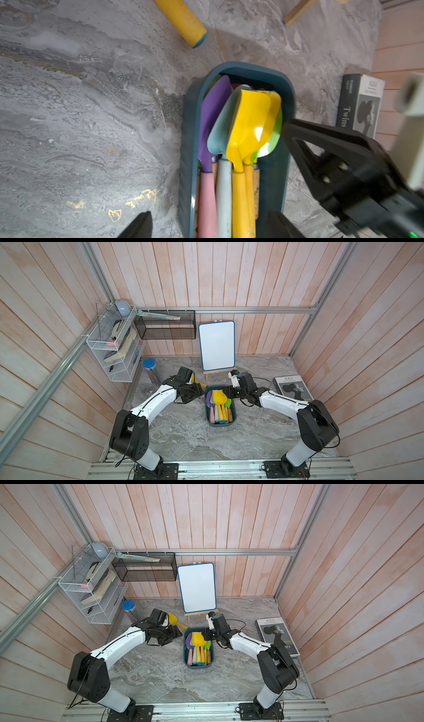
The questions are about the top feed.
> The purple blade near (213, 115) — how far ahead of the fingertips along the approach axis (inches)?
4.8 in.
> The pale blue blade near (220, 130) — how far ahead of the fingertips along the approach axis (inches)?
4.6 in.
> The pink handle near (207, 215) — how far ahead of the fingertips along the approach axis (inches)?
2.7 in.
